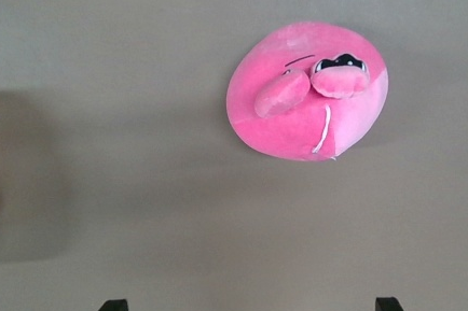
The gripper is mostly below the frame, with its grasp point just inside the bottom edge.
To center on the toy at (307, 90), the arm must translate right.
The z-distance from the camera to the toy at (307, 90) is 0.398 meters.
